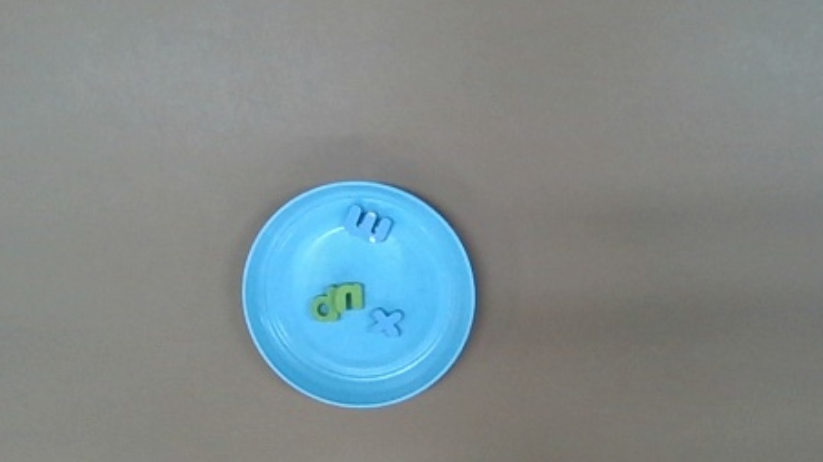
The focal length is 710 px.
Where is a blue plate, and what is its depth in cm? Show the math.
Pixel: (357, 277)
Edges: (243, 294), (474, 294)
Size in pixels = 474 - 243 = 231 px
Real size ≈ 19.9 cm
Depth = focal length · real size / size in pixels = 710 · 19.9 / 231 = 61.2 cm
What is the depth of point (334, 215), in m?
0.61
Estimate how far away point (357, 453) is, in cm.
65.6
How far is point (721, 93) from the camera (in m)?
0.58
